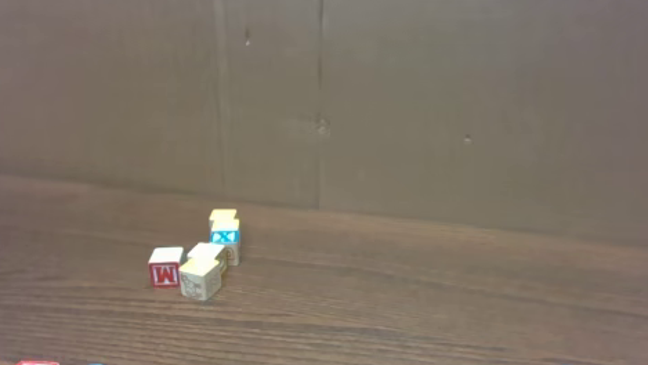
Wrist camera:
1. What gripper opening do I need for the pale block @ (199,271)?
0.038 m.
